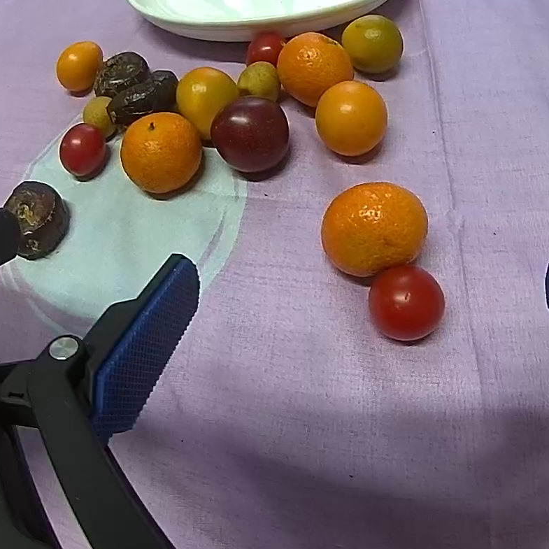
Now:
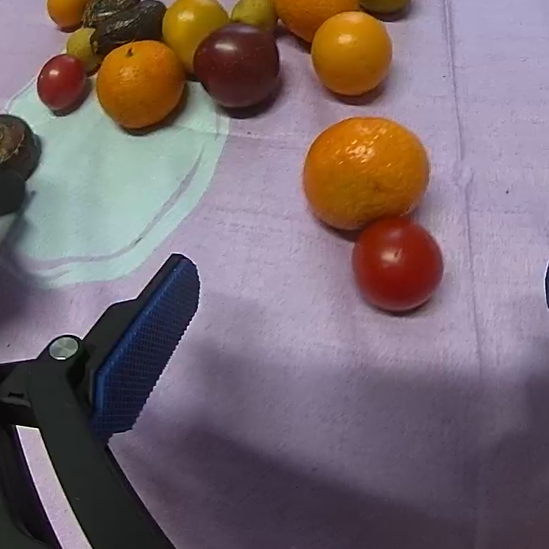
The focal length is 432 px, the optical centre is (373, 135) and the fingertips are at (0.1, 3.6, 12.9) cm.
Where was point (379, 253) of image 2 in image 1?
[392, 295]
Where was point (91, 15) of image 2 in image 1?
[103, 82]
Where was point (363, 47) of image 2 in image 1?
[362, 116]
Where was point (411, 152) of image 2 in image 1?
[413, 212]
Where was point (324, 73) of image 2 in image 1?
[328, 138]
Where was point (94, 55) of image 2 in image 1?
[112, 124]
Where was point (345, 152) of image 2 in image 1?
[359, 215]
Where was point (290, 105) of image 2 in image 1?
[300, 168]
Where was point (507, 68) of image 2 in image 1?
[489, 123]
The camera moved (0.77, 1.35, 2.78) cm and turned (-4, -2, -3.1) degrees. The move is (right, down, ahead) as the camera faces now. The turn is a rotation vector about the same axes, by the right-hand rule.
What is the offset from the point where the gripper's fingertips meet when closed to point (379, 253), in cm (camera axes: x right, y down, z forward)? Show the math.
In image 1: (392, 295)
Lens distortion: small
Corrected for the turn = (392, 295) rotated by (4, 2, 3.1) degrees = (399, 263)
Shift in x = 399 − 379 = 20 px
Pixels from centre = 399 − 373 = 26 px
Depth = (focal length × move right − pixels from centre × move ahead) / shift = (432 × 0.77 − 26 × 2.78) / 20 = (332.64 − 72.28) / 20 = 260.36 / 20 = 13.0 cm
Right of the camera = (x − centre x) × depth / focal length = (379 − 373) × 13.0 / 432 = 0.2 cm
Down from the camera = (y − centre y) × depth / focal length = (253 − 135) × 13.0 / 432 = 3.6 cm
Offset = (right, down, depth) − fingertips = (0.2, 3.6, 13.0) − (0.1, 3.6, 12.9) = (0.1, 0.0, 0.1) cm
Would closing now pinch that exact spot? yes
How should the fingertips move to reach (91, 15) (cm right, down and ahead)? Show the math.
In image 1: (103, 82)
Lens distortion: too large to triangulate
Estimated depth ≈ 22.0 cm
Right of the camera ≈ -17.6 cm
Down from the camera ≈ -7.5 cm
Offset = (right, down, depth) − fingertips = (-17.6, -7.5, 22.0) − (0.1, 3.6, 12.9) = (-17.7, -11.1, 9.1) cm
Would closing now pinch that exact spot? no
